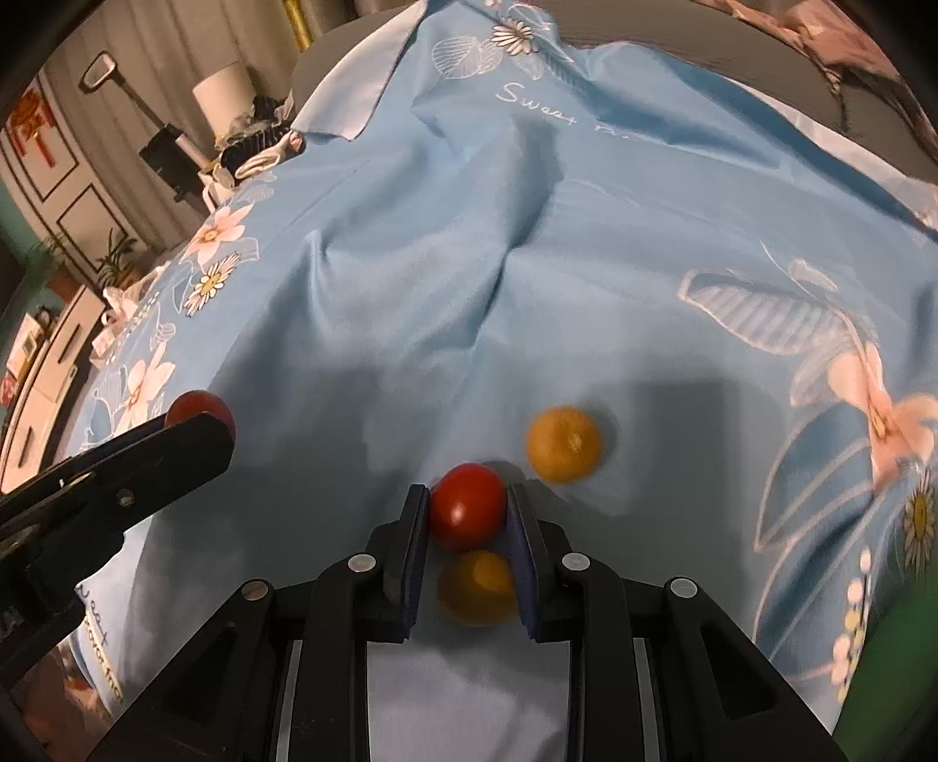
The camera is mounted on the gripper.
Given the small yellow fruit seen at column 564, row 440, is the blue floral cloth seen at column 542, row 223 down or up from it in the picture?
a: down
b: up
b
hey, quick one: if someone slid the blue floral cloth seen at column 542, row 223 over to the small yellow fruit seen at column 564, row 440, would it be getting closer to the camera or farther from it?
a: farther
b: closer
b
The gripper's maximum opening is 1 cm. Is the small yellow fruit seen at column 564, row 440 narrow enough to go between the fingers?
a: No
b: Yes
a
